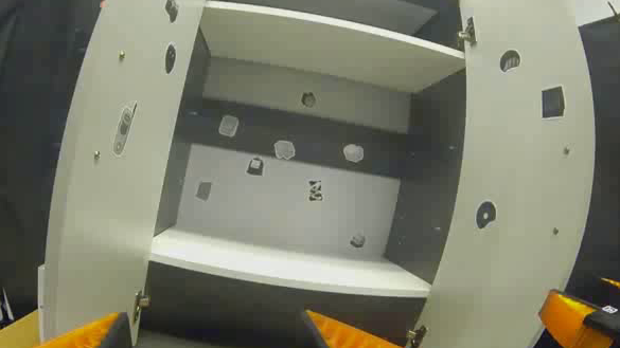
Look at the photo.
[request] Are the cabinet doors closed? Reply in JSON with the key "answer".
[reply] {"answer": "no"}
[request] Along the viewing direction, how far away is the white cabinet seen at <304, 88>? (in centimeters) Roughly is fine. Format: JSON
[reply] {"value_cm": 77}
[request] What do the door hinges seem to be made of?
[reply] The hinges seem to be made of metal.
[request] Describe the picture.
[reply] An open white cabinet with a dark interior, two doors swung wide and small patches scattered over its doors and back, is seen with orange-and-black gripper parts along the bottom edge.
